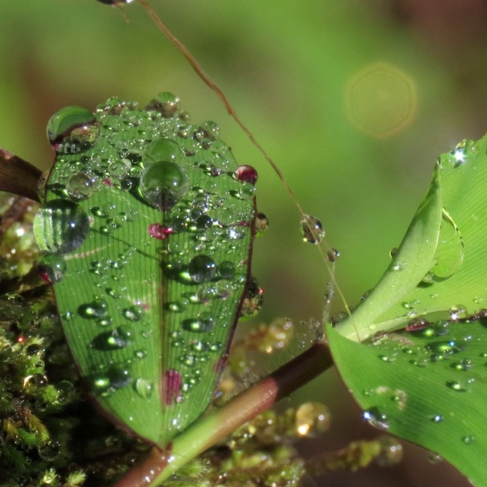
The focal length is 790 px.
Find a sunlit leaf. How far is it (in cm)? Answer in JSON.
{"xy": [147, 258], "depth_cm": 5.5}
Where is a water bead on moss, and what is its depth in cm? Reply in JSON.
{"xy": [72, 130], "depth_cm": 5.9}
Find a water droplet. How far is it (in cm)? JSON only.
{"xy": [60, 227], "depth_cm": 5.5}
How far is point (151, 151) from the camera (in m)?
0.06
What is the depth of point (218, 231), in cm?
5.6
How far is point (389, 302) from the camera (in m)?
0.06
